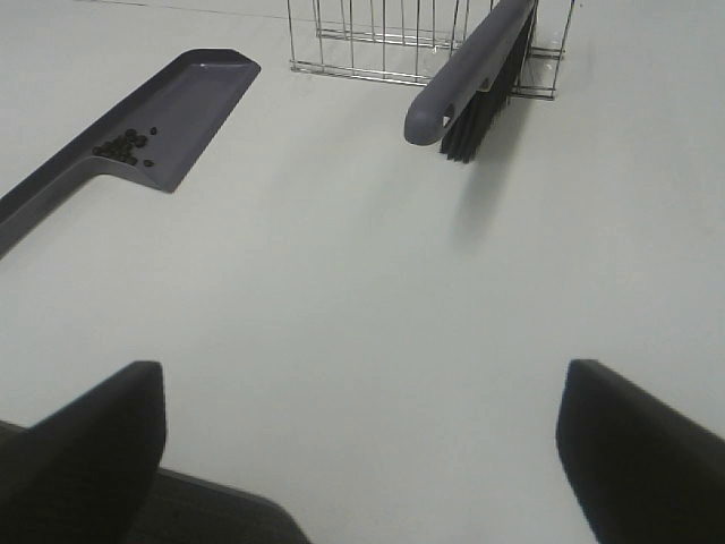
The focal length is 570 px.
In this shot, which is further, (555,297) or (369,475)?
(555,297)

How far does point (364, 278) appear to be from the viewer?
45.2cm

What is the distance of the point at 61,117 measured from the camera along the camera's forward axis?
1.991ft

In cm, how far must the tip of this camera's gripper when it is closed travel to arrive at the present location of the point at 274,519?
25.6

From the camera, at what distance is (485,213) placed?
49.4cm

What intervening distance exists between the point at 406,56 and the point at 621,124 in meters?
0.253

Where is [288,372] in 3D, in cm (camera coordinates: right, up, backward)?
(-5.3, -8.5, -40.0)

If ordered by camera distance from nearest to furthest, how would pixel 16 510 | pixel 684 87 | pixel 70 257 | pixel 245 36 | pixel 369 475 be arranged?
1. pixel 16 510
2. pixel 369 475
3. pixel 70 257
4. pixel 684 87
5. pixel 245 36

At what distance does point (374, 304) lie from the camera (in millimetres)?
435

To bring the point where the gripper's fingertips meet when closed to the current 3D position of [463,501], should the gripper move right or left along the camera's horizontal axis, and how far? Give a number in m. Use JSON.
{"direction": "right", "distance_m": 0.060}

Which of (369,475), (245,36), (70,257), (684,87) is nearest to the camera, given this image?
(369,475)

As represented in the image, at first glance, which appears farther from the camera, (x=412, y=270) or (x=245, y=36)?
(x=245, y=36)

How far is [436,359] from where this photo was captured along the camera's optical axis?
40.2 cm

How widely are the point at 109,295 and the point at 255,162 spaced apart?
0.185 meters

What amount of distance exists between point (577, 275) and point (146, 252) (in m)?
0.351

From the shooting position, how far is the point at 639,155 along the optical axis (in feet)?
1.752

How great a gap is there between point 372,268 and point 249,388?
0.135 metres

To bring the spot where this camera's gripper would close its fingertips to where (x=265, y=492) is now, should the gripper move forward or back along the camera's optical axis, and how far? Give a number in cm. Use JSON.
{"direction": "forward", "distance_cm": 22.7}

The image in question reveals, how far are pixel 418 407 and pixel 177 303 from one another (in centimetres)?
20.3

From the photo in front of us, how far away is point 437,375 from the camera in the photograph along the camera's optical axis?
0.393 m

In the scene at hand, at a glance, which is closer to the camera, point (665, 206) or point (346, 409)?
point (346, 409)

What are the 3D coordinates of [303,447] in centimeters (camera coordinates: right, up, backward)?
(-3.8, -12.5, -36.5)

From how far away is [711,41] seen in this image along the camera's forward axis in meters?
0.660

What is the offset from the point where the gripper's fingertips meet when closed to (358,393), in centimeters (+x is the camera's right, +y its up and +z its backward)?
(-0.3, -6.5, -26.7)

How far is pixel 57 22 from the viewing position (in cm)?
74.8

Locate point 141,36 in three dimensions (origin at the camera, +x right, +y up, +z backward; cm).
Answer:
(-27.7, 27.0, -71.5)

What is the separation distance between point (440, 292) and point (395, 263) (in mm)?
45
